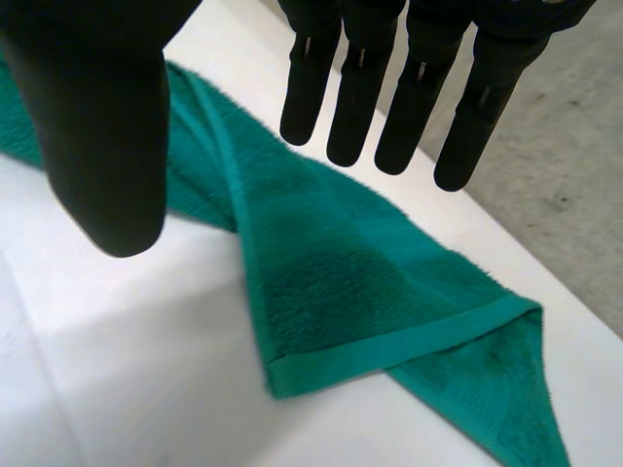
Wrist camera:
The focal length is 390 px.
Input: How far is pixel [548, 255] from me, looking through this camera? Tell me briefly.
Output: Pixel [548, 255] sits about 50.7 centimetres away.
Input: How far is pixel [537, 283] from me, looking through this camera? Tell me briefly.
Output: Pixel [537, 283] sits about 46.5 centimetres away.
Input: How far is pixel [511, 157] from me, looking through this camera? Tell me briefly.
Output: Pixel [511, 157] sits about 51.6 centimetres away.
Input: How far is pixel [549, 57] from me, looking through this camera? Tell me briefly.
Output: Pixel [549, 57] sits about 47.0 centimetres away.
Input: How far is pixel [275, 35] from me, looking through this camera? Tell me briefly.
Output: Pixel [275, 35] sits about 62.9 centimetres away.
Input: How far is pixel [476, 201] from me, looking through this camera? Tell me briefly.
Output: Pixel [476, 201] sits about 55.3 centimetres away.
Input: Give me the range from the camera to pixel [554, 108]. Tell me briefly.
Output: Pixel [554, 108] sits about 47.5 centimetres away.
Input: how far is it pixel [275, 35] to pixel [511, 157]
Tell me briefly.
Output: About 41.2 centimetres, straight-line.
